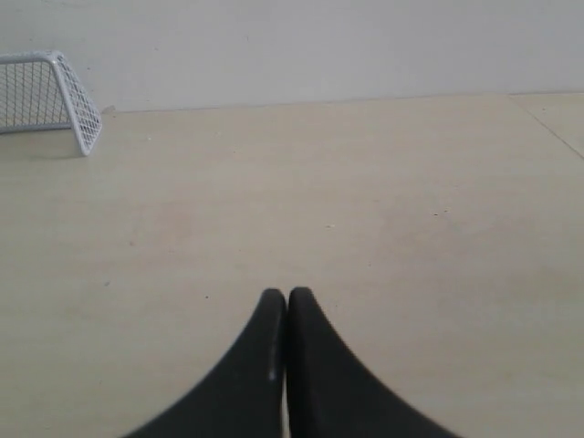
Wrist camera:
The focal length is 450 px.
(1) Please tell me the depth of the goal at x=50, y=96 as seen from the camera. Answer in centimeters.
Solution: Roughly 62.0 centimeters from the viewpoint.
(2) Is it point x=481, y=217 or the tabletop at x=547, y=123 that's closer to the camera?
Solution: I'd say point x=481, y=217.
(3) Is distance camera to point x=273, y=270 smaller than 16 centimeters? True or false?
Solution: False
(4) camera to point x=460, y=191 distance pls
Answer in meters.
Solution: I'd say 0.476 meters.
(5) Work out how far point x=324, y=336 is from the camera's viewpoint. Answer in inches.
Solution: It's about 3.6 inches away.
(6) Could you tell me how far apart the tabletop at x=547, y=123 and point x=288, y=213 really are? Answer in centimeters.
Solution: Just about 38.8 centimeters.
